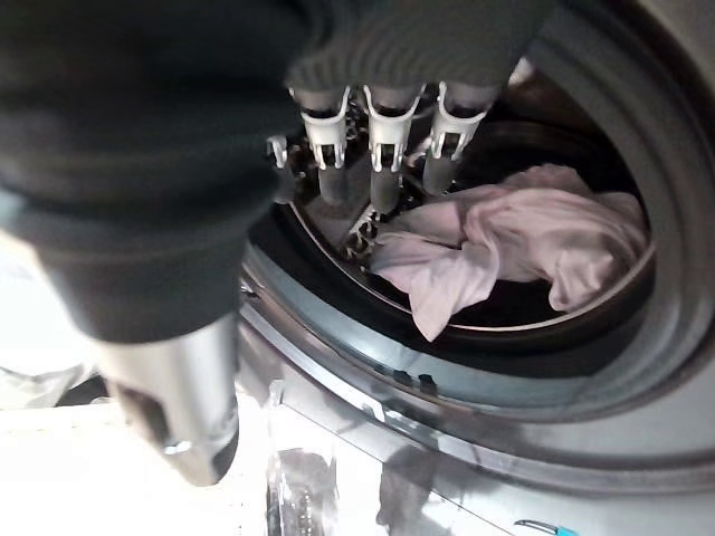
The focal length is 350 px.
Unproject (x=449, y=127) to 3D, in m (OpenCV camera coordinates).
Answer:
(0.040, -0.057, 0.129)

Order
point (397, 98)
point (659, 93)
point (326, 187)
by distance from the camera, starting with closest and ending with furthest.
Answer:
1. point (659, 93)
2. point (397, 98)
3. point (326, 187)

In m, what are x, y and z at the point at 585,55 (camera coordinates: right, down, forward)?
(0.066, -0.062, 0.095)

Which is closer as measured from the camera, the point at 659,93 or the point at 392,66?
the point at 392,66

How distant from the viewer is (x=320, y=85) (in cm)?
6.9

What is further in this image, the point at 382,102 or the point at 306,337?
the point at 306,337

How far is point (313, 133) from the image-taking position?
145 millimetres

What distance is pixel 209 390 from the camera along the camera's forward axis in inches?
2.94

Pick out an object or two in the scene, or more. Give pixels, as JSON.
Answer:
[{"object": "pale pink cloth", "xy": [525, 240]}]

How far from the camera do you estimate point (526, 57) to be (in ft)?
0.349

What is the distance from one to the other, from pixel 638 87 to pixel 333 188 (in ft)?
0.428

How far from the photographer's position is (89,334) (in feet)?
0.204

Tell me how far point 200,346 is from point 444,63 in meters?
0.072

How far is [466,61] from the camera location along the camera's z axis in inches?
2.68

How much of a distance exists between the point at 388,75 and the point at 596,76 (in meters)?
0.070

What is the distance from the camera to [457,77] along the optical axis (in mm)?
72

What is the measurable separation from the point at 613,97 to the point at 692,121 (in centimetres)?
2.0

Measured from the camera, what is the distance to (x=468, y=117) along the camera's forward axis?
12.2 cm
